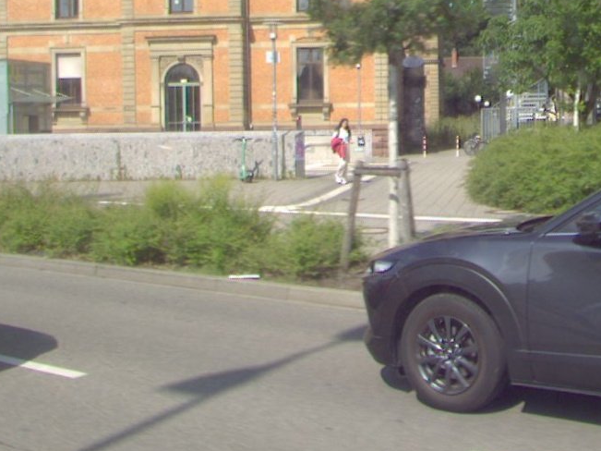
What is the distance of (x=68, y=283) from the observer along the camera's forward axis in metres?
10.5

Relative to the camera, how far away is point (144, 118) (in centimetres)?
4547

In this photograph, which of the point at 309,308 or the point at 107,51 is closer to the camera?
the point at 309,308

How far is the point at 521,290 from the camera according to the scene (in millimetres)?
4893

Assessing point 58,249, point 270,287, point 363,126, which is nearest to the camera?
point 270,287

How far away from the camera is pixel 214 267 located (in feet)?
34.2

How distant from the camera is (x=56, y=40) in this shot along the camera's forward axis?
4690 cm

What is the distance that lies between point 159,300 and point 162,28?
122 feet

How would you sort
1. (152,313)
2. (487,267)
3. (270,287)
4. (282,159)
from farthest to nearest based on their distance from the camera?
(282,159) → (270,287) → (152,313) → (487,267)

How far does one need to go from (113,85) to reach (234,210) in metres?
36.7

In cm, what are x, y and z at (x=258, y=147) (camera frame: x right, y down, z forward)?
(-111, -210, 2569)

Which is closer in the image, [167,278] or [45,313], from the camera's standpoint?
[45,313]

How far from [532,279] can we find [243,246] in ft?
19.4

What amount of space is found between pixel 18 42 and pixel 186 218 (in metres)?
39.6

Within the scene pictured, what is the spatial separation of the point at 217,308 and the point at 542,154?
873 centimetres

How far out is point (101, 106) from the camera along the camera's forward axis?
46.7m

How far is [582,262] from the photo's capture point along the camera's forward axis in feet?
15.4

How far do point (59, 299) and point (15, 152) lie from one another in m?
20.3

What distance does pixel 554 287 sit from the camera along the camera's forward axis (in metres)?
4.77

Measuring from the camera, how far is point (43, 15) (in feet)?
154

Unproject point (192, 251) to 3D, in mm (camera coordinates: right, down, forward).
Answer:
(-1246, 285, 11025)

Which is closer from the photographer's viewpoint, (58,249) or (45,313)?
(45,313)

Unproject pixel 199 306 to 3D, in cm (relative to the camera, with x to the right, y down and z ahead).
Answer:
(-92, 72, 887)
